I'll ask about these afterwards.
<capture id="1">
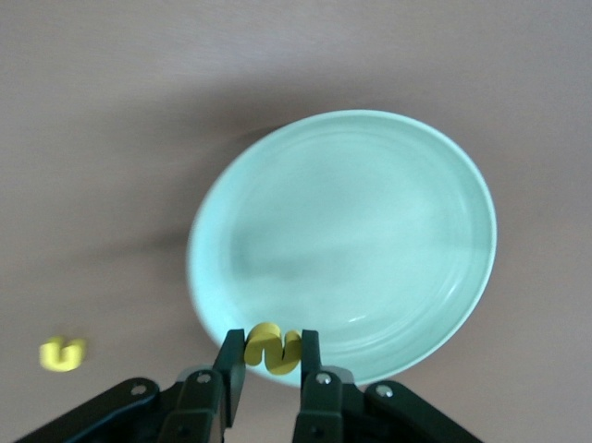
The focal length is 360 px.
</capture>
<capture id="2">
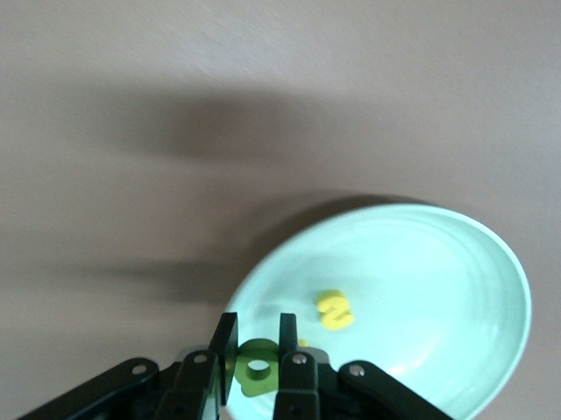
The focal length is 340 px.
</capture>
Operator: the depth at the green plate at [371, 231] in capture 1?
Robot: 245 mm
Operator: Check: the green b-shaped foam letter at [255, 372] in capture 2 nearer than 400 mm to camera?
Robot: yes
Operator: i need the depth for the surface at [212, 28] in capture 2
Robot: 162 mm
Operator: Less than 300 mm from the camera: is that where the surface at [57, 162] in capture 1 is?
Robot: yes
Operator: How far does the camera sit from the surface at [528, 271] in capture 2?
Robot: 233 mm
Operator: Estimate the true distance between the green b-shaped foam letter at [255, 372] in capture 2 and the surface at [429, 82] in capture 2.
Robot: 172 mm
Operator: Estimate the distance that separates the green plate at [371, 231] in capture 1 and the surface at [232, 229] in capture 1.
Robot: 93 mm
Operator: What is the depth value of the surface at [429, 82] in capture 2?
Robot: 183 mm
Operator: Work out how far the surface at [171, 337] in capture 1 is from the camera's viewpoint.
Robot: 267 mm
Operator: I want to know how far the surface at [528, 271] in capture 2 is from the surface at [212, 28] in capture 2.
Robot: 253 mm
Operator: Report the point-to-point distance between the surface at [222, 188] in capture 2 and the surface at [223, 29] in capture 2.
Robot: 80 mm
